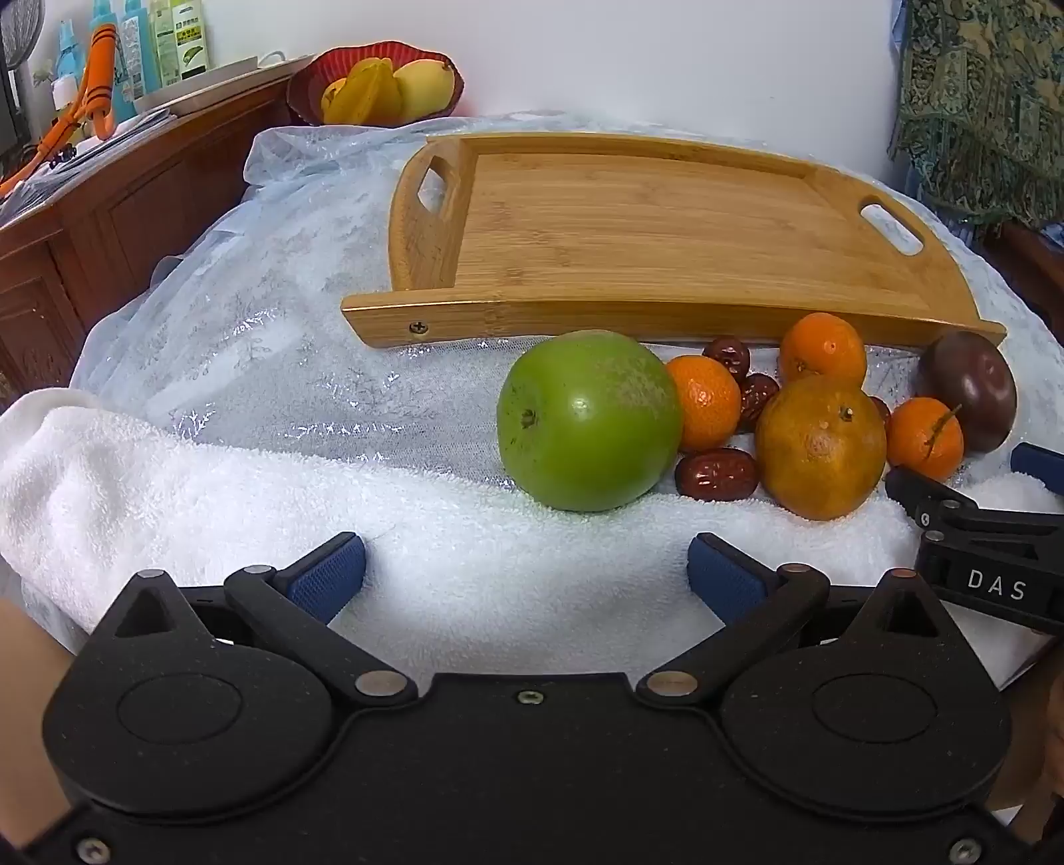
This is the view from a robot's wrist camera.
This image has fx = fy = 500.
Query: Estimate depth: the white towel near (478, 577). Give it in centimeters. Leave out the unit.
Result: 14.0
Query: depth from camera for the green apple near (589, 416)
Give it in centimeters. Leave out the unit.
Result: 13.3
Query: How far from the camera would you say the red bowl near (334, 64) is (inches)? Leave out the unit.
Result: 19.1
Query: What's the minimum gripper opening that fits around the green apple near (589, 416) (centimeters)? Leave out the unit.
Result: 5.8
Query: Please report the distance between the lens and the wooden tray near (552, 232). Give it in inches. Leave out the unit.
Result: 10.6
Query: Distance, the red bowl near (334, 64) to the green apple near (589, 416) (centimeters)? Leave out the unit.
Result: 63.5
